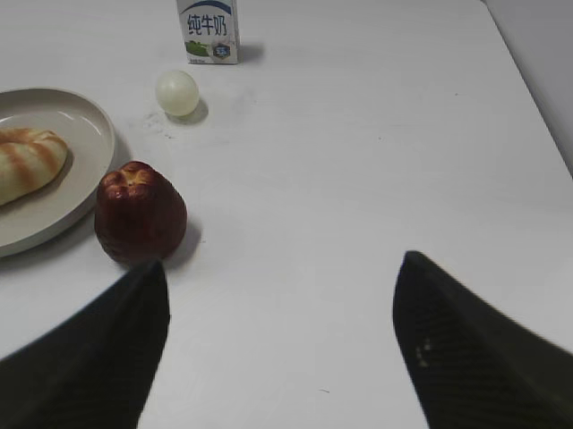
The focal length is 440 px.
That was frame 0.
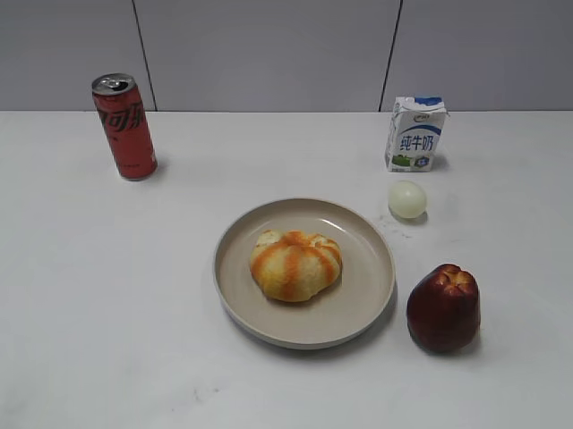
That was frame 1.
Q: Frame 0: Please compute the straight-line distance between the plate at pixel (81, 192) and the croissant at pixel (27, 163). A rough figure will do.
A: 5 centimetres
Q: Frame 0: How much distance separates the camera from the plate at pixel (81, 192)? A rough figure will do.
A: 44 centimetres
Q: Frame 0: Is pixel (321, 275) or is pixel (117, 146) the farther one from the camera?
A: pixel (117, 146)
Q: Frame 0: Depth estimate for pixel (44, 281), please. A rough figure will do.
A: 39 centimetres
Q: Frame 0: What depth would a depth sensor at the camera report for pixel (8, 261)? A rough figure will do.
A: 41 centimetres
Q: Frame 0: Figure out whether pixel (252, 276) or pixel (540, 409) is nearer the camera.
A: pixel (540, 409)
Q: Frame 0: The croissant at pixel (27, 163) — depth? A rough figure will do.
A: 42 centimetres
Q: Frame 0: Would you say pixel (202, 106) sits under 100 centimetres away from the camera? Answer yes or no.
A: yes
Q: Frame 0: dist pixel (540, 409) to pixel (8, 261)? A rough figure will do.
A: 45 centimetres
